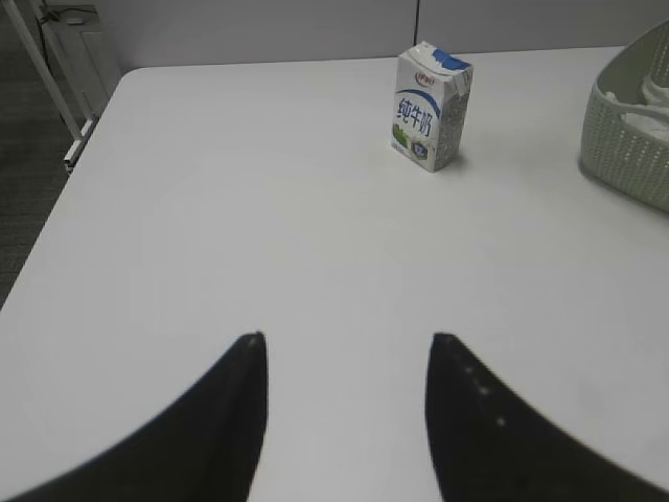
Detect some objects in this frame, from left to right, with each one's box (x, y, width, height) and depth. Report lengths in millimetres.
white milk carton: [391, 42, 83, 131]; 469 mm
gray woven basket: [581, 21, 88, 191]; 453 mm

